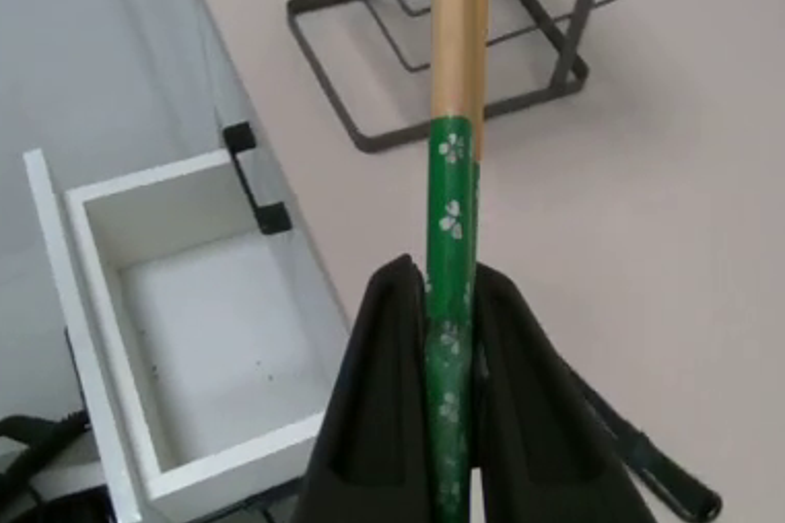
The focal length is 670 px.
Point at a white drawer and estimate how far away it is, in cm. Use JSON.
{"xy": [207, 328], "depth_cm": 73.5}
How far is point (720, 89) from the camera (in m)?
0.41
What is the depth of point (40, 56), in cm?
134.5
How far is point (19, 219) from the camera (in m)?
1.19
